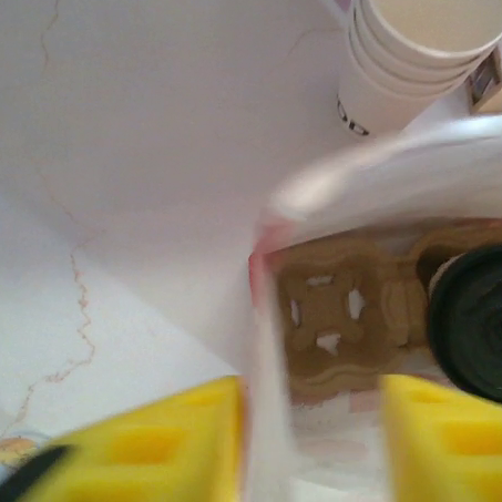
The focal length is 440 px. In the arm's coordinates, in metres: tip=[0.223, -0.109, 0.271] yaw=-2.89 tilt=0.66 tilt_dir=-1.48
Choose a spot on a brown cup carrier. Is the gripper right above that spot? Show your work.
Brown cup carrier: pixel (341, 341)
Spot straight below the gripper: (273, 344)
Error right in the picture ≈ 0.053 m
Error up in the picture ≈ 0.001 m
Picture right, in the arm's axes = (cos(yaw), sin(yaw)) = (cos(-2.89), sin(-2.89)) = (-0.969, -0.249)
Picture up, in the arm's axes = (-sin(yaw), cos(yaw)) = (0.249, -0.969)
Move = error right · picture right + error up · picture up = 0.053 · (-0.969, -0.249) + 0.001 · (0.249, -0.969) = (-0.051, -0.014) m
Target = tip + move = (0.223, -0.109) + (-0.051, -0.014) = (0.172, -0.123) m
Length of the move = √((-0.051)² + (-0.014)²) = 0.053 m
Lined up (within 0.02 m)? 0.053 ≥ 0.02, so no
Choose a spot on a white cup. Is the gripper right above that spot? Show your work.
White cup: pixel (434, 17)
Spot straight below the gripper: (273, 344)
Error right in the picture ≈ 0.079 m
Error up in the picture ≈ 0.173 m
Picture right, in the arm's axes = (cos(yaw), sin(yaw)) = (cos(-2.89), sin(-2.89)) = (-0.969, -0.249)
Picture up, in the arm's axes = (-sin(yaw), cos(yaw)) = (0.249, -0.969)
Move = error right · picture right + error up · picture up = 0.079 · (-0.969, -0.249) + 0.173 · (0.249, -0.969) = (-0.033, -0.187) m
Target = tip + move = (0.223, -0.109) + (-0.033, -0.187) = (0.190, -0.296) m
Length of the move = √((-0.033)² + (-0.187)²) = 0.190 m
Lined up (within 0.02 m)? 0.190 ≥ 0.02, so no
